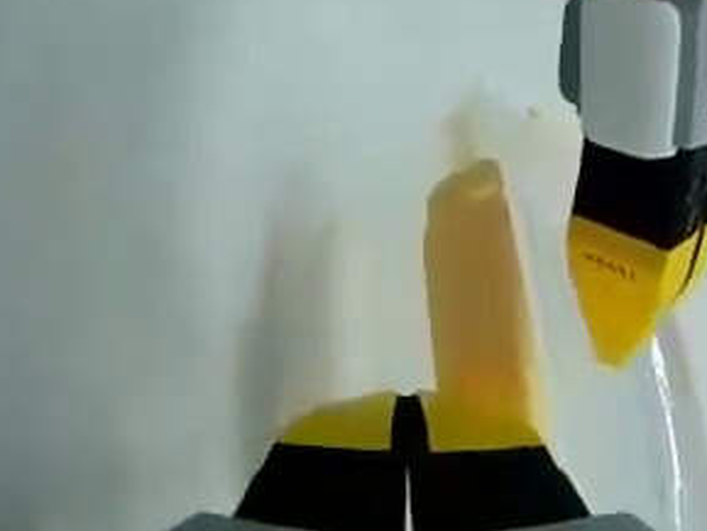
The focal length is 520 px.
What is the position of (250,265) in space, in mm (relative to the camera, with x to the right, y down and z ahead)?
(-35, 1, 175)

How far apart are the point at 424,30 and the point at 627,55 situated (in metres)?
0.29

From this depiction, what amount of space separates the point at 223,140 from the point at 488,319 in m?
0.12

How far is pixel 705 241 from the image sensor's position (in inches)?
4.13

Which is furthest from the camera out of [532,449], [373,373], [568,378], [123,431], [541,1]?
[541,1]

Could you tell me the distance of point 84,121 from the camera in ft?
0.49

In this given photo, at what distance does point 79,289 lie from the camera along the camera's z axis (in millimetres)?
132

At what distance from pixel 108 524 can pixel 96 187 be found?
0.10 m

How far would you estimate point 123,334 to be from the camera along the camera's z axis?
0.450 feet

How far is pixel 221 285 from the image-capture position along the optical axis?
16.5cm

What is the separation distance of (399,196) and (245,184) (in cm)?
8.4

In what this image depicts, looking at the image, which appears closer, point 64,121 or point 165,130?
point 64,121

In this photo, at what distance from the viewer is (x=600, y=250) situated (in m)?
0.10

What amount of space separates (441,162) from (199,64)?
145 mm

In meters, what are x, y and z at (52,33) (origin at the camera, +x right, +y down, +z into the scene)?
(-0.110, -0.075, 0.147)

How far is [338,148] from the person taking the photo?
0.23m

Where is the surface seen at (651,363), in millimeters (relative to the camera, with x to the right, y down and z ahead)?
(242, 92, 375)

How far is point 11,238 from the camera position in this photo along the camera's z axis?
12.2 centimetres

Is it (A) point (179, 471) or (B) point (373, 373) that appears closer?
(A) point (179, 471)

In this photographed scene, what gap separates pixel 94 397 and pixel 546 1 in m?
0.78

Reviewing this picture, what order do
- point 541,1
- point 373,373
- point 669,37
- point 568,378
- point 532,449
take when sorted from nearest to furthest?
1. point 669,37
2. point 532,449
3. point 373,373
4. point 568,378
5. point 541,1

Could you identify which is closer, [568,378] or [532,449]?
[532,449]

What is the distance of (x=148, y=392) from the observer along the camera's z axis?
13.6cm
